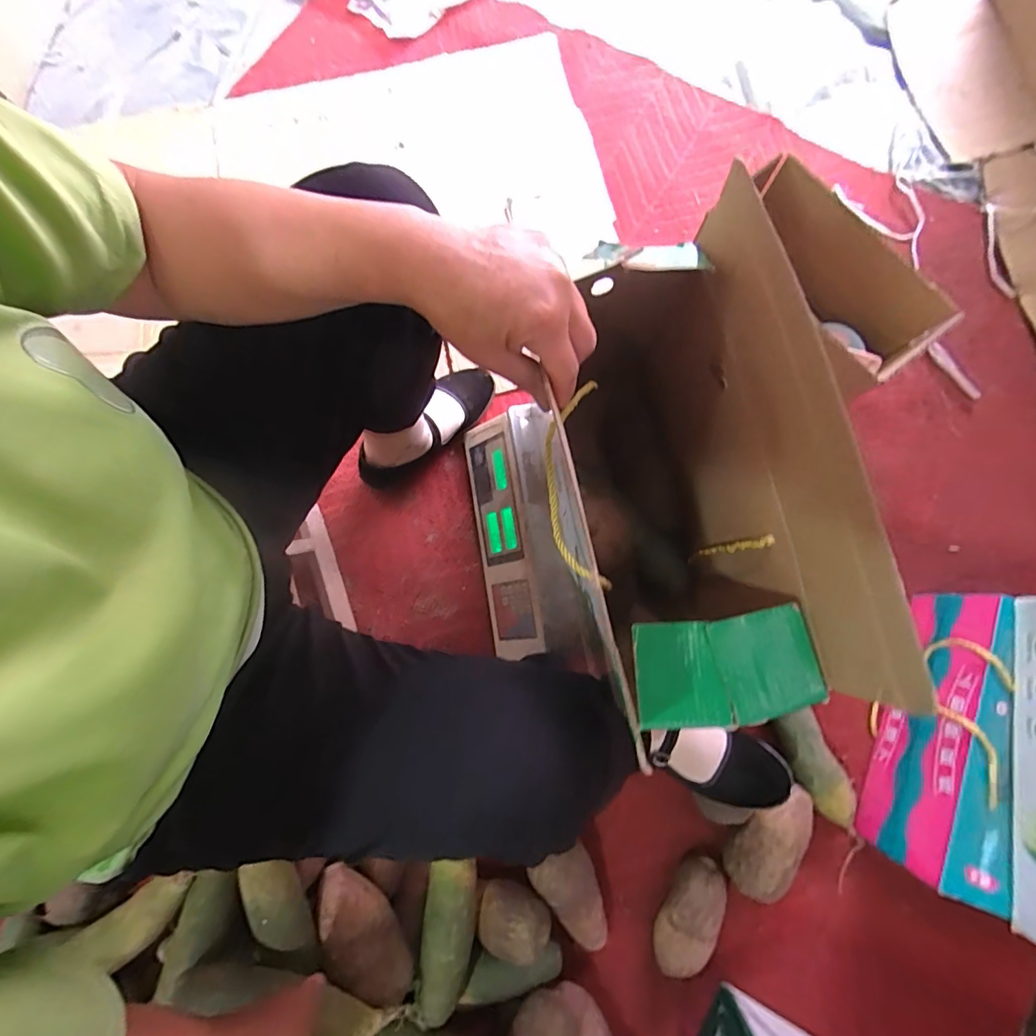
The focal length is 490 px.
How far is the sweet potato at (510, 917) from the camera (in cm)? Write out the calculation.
Edges: (514, 881), (514, 965)
Actual span ≈ 10.1 cm
Span in pixels = 965 − 881 = 84 px
Depth = focal length × actual span ÷ span in pixels = 490 × 10.1 ÷ 84 = 58.9 cm
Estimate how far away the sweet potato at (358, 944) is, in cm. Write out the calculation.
Edges: (345, 864), (369, 1005)
Actual span ≈ 15.9 cm
Span in pixels = √((369 − 345)² + (1005 − 864)²) = 143 px
Depth = focal length × actual span ÷ span in pixels = 490 × 15.9 ÷ 143 = 54.5 cm
